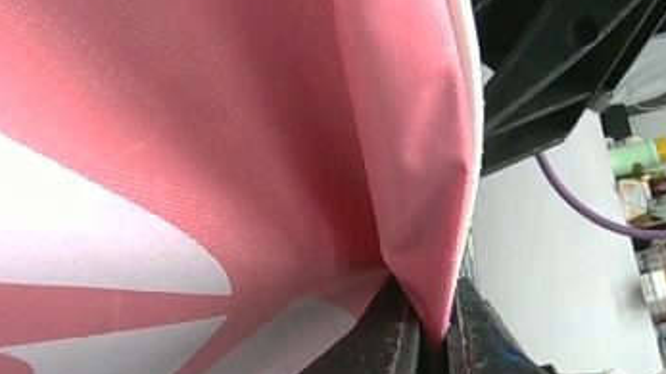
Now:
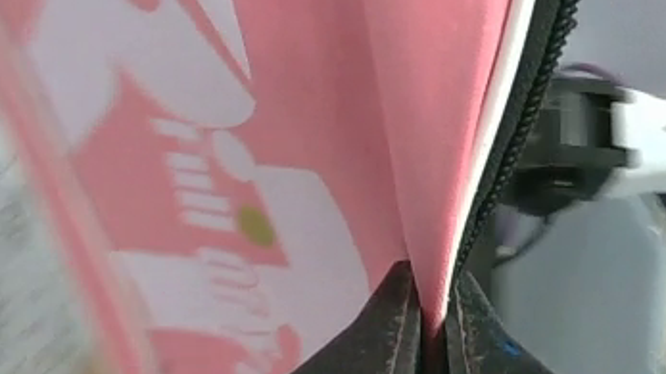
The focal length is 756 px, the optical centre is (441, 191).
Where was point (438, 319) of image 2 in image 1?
moved
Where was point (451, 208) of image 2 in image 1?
moved
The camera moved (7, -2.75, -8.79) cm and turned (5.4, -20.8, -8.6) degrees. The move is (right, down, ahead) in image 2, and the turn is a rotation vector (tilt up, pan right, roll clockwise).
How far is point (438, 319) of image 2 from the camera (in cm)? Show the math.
Match in image 1: it moved, so can't triangulate
Depth by eye ≈ 12.0 cm
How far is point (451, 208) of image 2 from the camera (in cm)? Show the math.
Match in image 1: it moved, so can't triangulate
Depth by eye ≈ 12.6 cm
